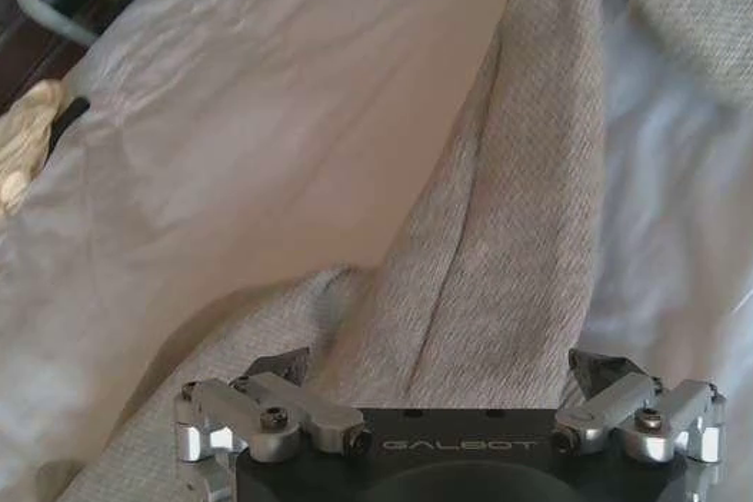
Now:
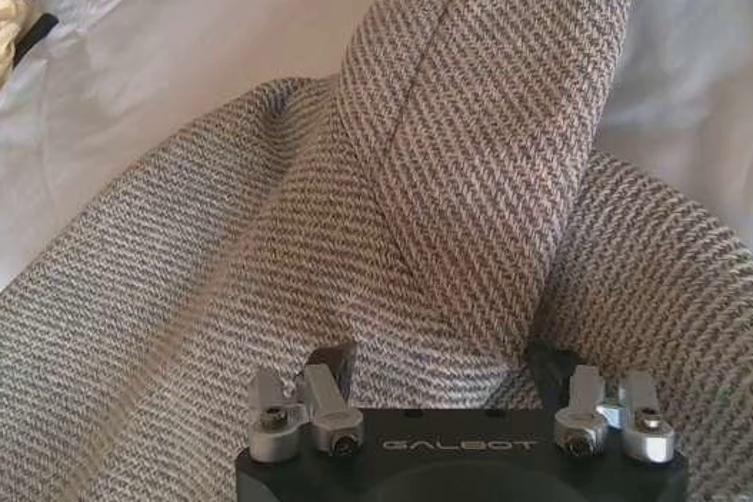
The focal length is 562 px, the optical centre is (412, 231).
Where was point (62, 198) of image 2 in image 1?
[115, 307]
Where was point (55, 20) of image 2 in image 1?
[87, 103]
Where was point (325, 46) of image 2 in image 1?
[354, 207]
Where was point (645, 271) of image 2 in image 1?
hidden
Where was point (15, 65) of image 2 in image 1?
[51, 148]
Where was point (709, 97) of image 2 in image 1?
[656, 328]
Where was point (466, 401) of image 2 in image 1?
out of view
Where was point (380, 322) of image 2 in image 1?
hidden
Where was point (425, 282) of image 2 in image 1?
hidden
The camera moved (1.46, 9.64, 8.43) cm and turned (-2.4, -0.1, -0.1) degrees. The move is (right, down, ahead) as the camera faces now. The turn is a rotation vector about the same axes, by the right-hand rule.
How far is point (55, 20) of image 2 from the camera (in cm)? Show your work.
Match in image 1: (87, 103)
Lens distortion: small
With the camera's turn undone = (87, 103) rotated by (2.4, 0.1, 0.1) degrees = (85, 78)
Shift in y = 78 - 20 = 58 px
Pixels from centre = 78 - 231 = -153 px
Depth = (focal length * move down - pixels from centre * move ahead) / shift = (562 * 9.64 - (-153) * 8.43) / 58 = (5417.68 - (-1289.79)) / 58 = 6707.47 / 58 = 115.6 cm
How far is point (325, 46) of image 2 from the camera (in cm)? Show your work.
Match in image 1: (354, 207)
Lens distortion: small
With the camera's turn undone = (354, 207) rotated by (2.4, 0.1, 0.1) degrees = (355, 183)
Shift in y = 183 - 46 = 137 px
Pixels from centre = 183 - 231 = -48 px
Depth = (focal length * move down - pixels from centre * move ahead) / shift = (562 * 9.64 - (-48) * 8.43) / 137 = (5417.68 - (-404.64)) / 137 = 5822.32 / 137 = 42.5 cm
